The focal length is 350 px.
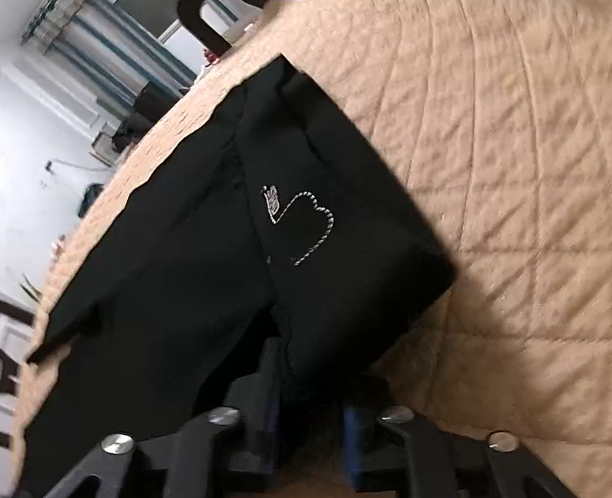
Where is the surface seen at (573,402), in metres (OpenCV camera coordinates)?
(0.083, 0.047, 0.076)

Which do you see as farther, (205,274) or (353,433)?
(205,274)

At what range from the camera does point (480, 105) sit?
162 mm

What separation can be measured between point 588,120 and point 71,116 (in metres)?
4.12

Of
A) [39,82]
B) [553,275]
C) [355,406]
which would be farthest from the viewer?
[39,82]

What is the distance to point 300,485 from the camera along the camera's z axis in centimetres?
11.9

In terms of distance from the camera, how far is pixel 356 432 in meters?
0.07

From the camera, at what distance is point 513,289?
110 millimetres

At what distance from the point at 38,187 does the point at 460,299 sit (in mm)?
2900

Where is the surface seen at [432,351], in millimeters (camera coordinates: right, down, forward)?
(47, 38, 119)

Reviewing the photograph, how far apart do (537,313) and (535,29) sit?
174mm

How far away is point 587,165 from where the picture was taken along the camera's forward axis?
10.7 centimetres

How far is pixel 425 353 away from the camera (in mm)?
120

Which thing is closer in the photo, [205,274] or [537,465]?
[537,465]

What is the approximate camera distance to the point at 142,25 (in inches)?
128.29

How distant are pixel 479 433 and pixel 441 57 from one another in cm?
22.5

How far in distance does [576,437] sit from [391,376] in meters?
0.07

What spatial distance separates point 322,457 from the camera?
0.12 m

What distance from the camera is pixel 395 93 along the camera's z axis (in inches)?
8.36

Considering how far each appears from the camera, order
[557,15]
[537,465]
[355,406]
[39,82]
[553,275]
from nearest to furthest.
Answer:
[537,465] < [355,406] < [553,275] < [557,15] < [39,82]

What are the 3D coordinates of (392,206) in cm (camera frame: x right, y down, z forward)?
(3.9, -1.9, 15.3)

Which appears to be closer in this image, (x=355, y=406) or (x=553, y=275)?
(x=355, y=406)

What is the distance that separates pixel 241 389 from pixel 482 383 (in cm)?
7.9
